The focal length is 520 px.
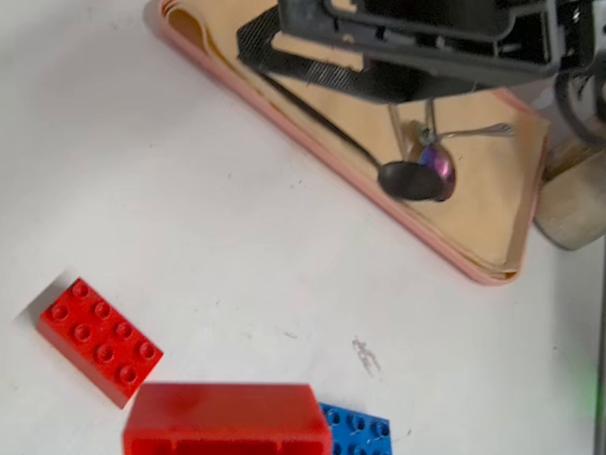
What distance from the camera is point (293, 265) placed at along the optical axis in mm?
386

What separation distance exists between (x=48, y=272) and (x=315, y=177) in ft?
0.750

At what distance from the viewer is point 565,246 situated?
0.544 meters

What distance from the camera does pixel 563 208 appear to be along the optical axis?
53.0cm

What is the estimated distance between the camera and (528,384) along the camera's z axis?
0.434 m

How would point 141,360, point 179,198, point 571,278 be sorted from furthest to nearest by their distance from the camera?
point 571,278, point 179,198, point 141,360

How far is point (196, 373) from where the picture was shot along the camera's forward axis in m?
0.311

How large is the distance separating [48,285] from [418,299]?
0.272 metres

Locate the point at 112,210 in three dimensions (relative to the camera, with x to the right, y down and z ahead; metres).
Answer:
(-0.129, -0.011, 0.338)

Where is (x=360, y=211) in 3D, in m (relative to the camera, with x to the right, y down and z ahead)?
(0.043, -0.013, 0.447)

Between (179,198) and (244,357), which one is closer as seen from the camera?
(244,357)

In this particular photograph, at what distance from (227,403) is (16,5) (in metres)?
0.425

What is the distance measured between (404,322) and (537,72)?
0.252 m

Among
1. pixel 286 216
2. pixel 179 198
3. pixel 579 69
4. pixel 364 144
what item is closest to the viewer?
pixel 579 69

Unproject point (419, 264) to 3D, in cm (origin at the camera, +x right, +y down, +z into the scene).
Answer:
(8.9, 2.7, 44.8)

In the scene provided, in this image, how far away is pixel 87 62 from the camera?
392 mm

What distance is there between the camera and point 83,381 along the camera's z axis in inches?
10.88

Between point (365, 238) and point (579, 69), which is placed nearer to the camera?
point (579, 69)

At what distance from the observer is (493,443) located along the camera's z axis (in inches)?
15.30

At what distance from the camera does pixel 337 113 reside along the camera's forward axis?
0.489m

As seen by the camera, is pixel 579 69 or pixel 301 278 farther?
pixel 301 278

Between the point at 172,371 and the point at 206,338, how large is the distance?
0.098 ft

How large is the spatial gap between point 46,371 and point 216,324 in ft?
0.348
